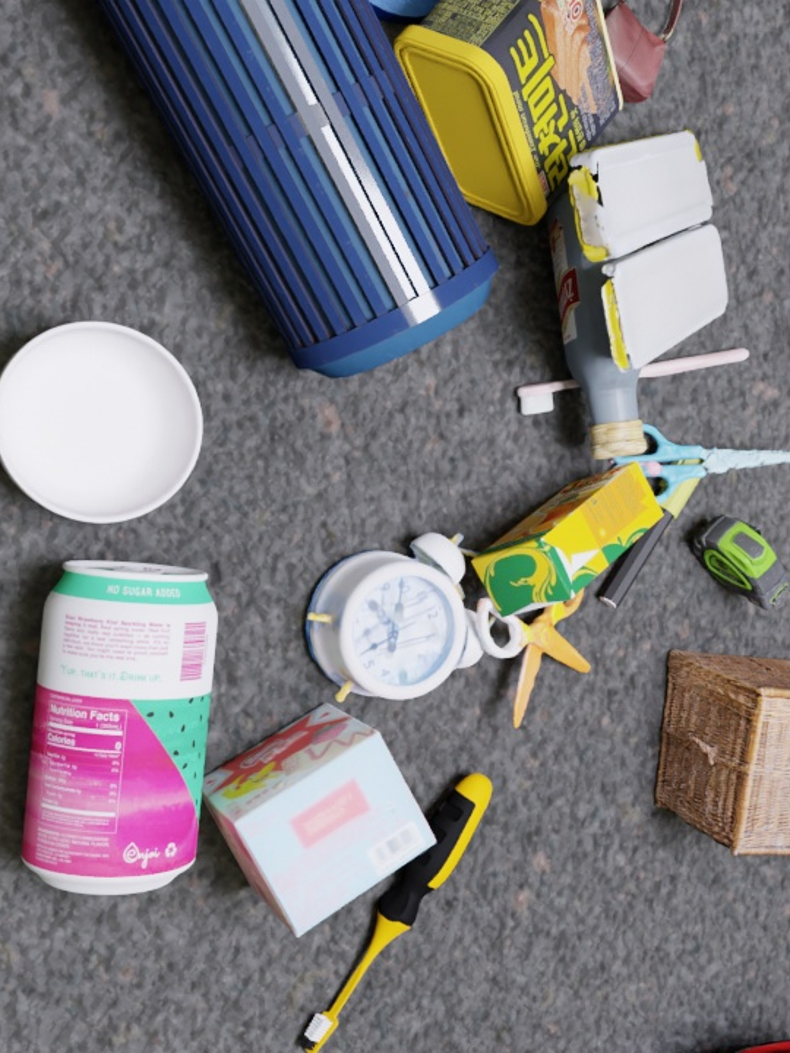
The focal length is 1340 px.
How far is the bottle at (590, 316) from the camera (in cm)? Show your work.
Edge pixels: (557, 197), (628, 455)
True size: about 16.7 cm
Size in the image = sqrt((628 - 557)^2 + (455 - 197)^2) = 268 px
Depth = focal length * true size / size in the image = 1340 * 16.7 / 268 = 83.5 cm
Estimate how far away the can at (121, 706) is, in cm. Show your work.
Edge pixels: (135, 561), (106, 895)
True size: about 17.8 cm
Size in the image = sqrt((135 - 106)^2 + (895 - 561)^2) = 335 px
Depth = focal length * true size / size in the image = 1340 * 17.8 / 335 = 71.2 cm
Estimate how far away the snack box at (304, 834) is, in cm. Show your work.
Edge pixels: (238, 863), (397, 766)
True size: about 10.7 cm
Size in the image = sqrt((397 - 238)^2 + (863 - 766)^2) = 186 px
Depth = focal length * true size / size in the image = 1340 * 10.7 / 186 = 77.1 cm
